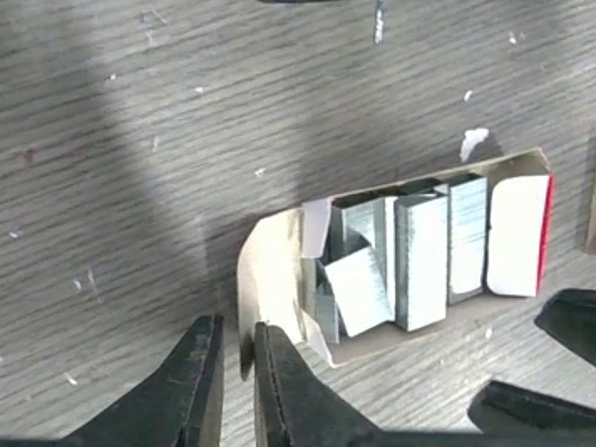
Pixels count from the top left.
Pixel [138, 337] is at a depth of 5.6in.
In camera coordinates, pixel [474, 298] has a depth of 7.2in.
The distance from the camera to pixel [575, 52] minus the distance to pixel [37, 345] comes out to 2.2in.
A string stretched from pixel [230, 295] to pixel [37, 345] would measure 1.7in.
The real-world distance between pixel [474, 298] and pixel [213, 384] is approximately 3.6in.
